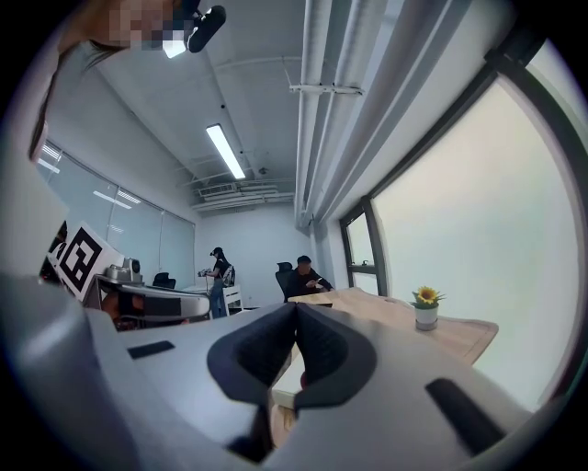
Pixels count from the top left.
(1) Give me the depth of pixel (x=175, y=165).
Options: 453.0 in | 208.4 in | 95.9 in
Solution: 95.9 in
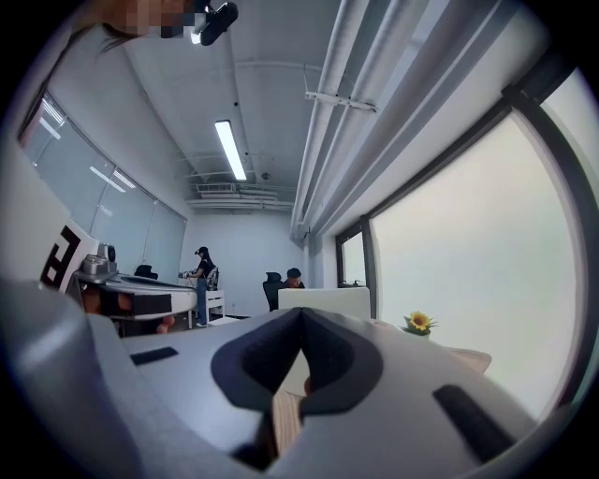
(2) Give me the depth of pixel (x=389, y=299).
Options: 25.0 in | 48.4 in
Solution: 48.4 in
